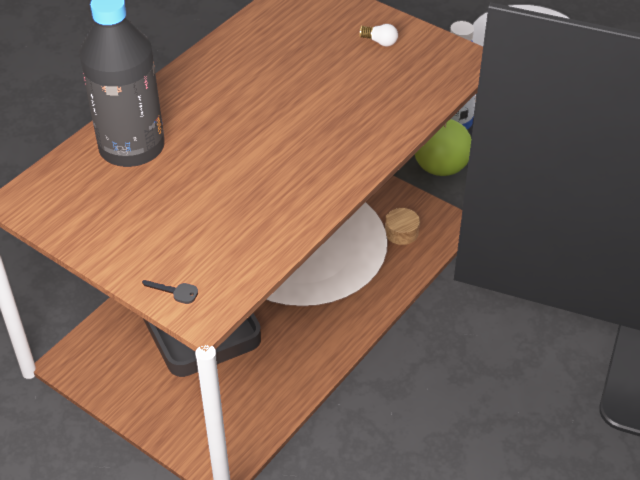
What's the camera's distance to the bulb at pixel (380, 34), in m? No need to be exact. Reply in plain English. Estimated at 1.2 metres.
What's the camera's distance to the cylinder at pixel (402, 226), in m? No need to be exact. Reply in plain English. Estimated at 1.4 metres.
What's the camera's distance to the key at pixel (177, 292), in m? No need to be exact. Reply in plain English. Estimated at 1.0 metres.
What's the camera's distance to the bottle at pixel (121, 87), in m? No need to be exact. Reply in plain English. Estimated at 1.0 metres.
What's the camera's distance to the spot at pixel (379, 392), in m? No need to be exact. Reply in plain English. Estimated at 1.3 metres.
